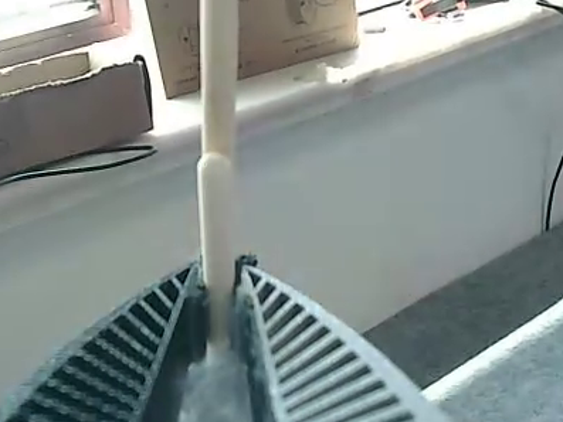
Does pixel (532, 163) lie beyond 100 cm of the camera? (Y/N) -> N
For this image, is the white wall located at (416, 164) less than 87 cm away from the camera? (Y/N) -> Y
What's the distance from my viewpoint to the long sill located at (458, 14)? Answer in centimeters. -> About 61.9 cm.
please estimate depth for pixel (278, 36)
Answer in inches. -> The camera is 20.4 in from pixel (278, 36).
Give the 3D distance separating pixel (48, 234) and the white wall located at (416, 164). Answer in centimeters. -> I get 34.2 cm.
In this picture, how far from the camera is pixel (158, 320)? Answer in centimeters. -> Around 11.4 cm.
